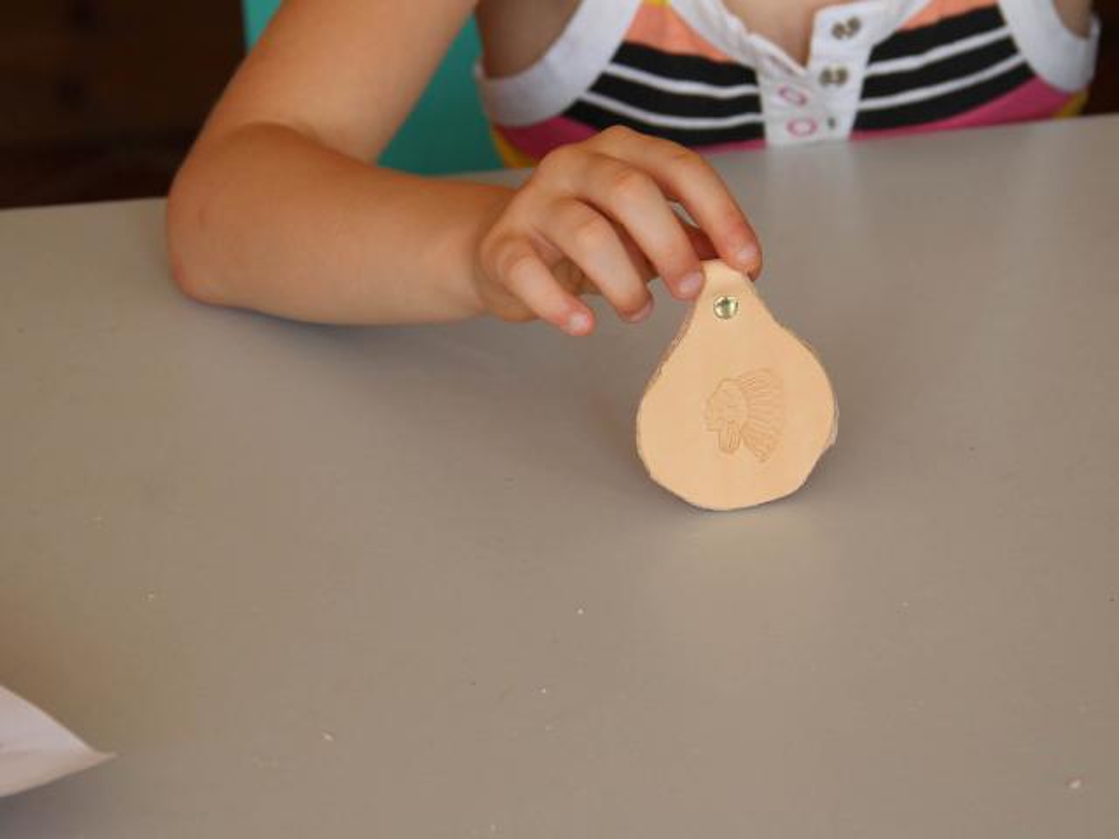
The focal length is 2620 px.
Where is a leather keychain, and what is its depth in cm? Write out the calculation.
Location: (735, 402)
Edges: (731, 509), (738, 273)
Apparent span = √((738 − 731)² + (509 − 273)²) = 236 px
True span ≈ 8.2 cm
Depth = focal length × true span / apparent span = 2620 × 8.2 / 236 = 91.0 cm
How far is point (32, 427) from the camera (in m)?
0.99
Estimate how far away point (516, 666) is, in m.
0.84
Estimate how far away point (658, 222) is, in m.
0.91
